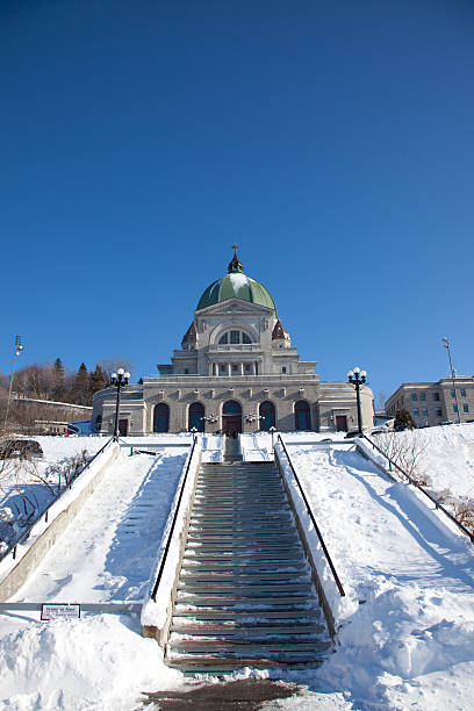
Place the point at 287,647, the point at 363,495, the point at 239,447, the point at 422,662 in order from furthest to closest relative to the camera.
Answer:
1. the point at 239,447
2. the point at 363,495
3. the point at 287,647
4. the point at 422,662

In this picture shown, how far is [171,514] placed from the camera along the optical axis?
40.3ft

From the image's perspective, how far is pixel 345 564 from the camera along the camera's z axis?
415 inches

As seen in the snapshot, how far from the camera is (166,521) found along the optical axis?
1259 centimetres

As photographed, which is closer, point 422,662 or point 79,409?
point 422,662

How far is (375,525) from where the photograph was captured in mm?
12695

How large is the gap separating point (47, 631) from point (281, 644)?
152 inches

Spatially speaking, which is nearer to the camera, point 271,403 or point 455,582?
point 455,582

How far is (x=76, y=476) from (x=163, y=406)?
94.8ft

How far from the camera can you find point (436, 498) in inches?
606

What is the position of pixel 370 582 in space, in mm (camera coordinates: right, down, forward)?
(2433, 4154, 9203)

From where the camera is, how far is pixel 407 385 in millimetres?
64688

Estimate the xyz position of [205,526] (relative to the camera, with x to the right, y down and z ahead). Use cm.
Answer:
(-83, 446, 1310)

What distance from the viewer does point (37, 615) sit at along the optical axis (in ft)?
28.7

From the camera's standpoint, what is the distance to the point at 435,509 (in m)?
13.1

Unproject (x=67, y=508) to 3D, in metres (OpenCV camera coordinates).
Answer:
(-4.49, 4.06, 13.37)

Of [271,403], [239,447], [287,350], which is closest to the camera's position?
[239,447]

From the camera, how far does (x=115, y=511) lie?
14.3m

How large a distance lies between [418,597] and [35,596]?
733 centimetres

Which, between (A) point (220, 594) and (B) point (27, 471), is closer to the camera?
(A) point (220, 594)

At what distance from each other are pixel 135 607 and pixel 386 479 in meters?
10.4

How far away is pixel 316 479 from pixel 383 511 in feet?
11.1

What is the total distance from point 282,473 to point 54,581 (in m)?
7.93
